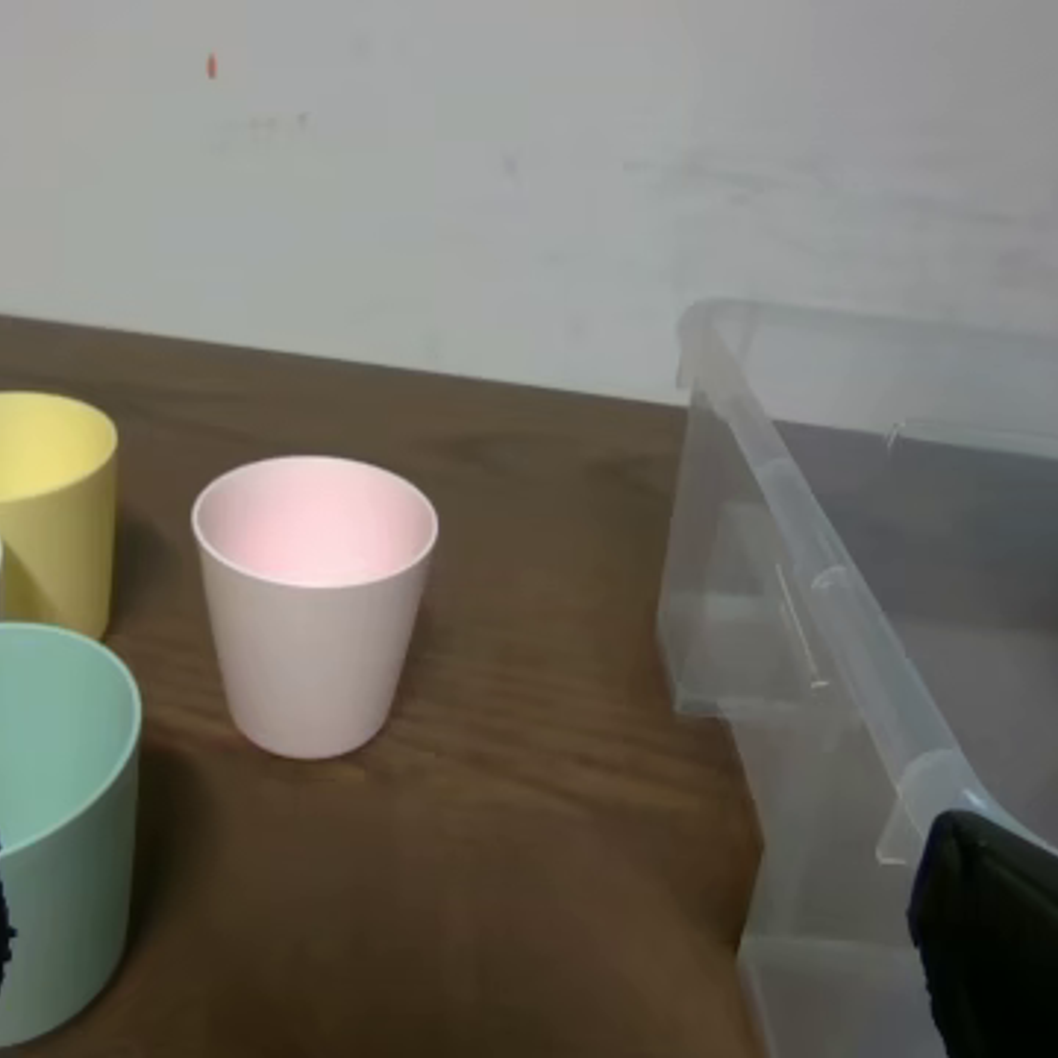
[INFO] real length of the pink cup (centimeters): 10
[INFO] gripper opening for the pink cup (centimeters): 7
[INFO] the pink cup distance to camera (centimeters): 34
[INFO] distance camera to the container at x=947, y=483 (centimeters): 39
